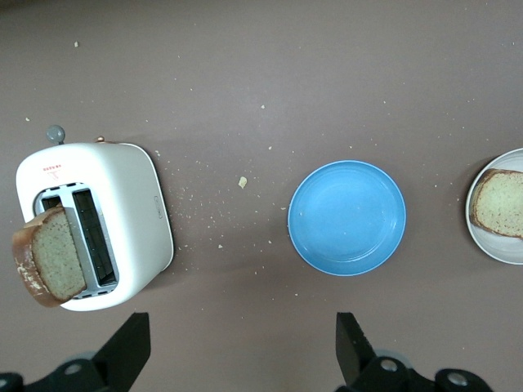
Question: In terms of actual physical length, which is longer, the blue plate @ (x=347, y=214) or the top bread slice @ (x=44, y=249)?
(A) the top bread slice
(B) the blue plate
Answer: B

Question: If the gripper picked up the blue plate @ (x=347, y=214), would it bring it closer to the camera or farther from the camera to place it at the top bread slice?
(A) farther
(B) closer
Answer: B

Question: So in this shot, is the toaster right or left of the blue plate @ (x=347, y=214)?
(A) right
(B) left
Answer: B

